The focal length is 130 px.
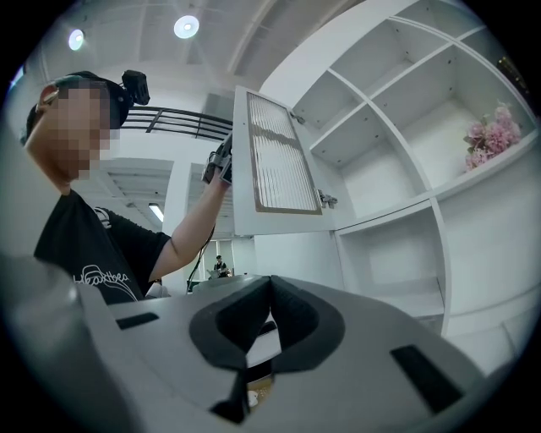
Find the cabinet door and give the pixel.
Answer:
[275,165]

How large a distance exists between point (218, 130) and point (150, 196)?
2.10 meters

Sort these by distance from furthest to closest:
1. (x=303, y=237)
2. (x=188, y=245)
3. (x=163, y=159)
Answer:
(x=163, y=159) → (x=303, y=237) → (x=188, y=245)

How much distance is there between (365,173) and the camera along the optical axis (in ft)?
1.55

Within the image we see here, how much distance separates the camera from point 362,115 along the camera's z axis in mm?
297

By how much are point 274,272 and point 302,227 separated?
0.91m

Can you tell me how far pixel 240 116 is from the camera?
1.113 ft

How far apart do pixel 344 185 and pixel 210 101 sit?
3861 mm

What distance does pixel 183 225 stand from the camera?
319mm

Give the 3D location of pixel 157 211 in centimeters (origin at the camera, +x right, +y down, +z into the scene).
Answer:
(-250.5, -5.2, 232.2)

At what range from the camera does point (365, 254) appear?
1.380 feet

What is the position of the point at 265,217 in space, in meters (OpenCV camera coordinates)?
(-0.009, 0.009, 0.260)

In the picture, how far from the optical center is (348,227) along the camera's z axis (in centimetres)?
32.5

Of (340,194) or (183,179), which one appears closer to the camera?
(340,194)

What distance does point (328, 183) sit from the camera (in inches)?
17.66

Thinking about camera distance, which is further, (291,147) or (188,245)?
(291,147)

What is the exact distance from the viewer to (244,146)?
302 millimetres

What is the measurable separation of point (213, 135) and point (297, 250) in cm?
238.2
